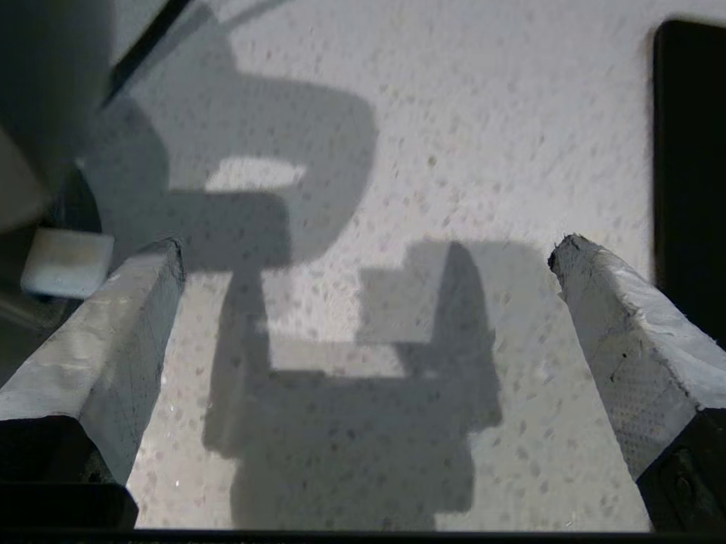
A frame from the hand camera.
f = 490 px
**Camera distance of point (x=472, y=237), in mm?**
200 millimeters

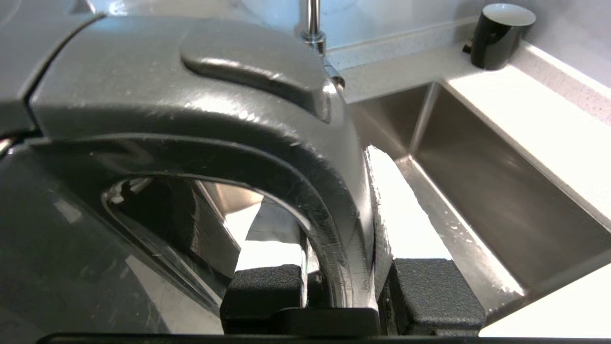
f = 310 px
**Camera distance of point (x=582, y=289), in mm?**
356 millimeters

